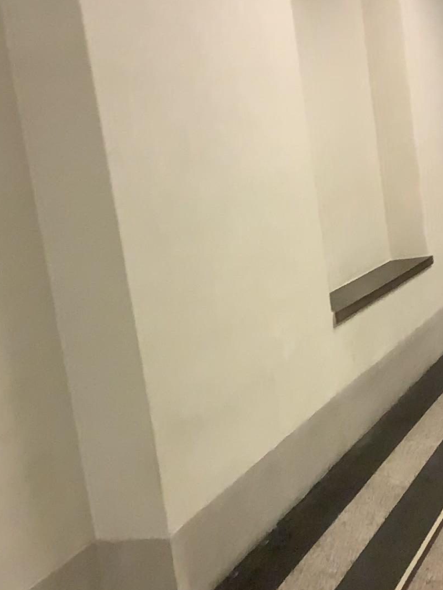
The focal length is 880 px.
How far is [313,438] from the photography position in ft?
13.2

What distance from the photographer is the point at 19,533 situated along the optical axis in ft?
8.87

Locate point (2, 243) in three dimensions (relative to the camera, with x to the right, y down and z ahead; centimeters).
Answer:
(-66, -16, 271)

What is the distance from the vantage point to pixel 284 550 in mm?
3329

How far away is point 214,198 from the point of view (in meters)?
3.36

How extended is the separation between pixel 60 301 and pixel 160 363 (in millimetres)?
394

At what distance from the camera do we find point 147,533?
9.70 ft

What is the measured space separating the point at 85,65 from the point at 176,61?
1.68 feet

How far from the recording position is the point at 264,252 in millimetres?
3697

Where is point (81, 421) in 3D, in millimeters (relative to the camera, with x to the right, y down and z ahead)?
(-464, 421, 2956)

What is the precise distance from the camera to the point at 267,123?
12.5 ft

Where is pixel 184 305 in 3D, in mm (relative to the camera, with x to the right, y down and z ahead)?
(-129, 38, 3142)

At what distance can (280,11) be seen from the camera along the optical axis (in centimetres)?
401

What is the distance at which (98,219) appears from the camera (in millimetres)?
2811
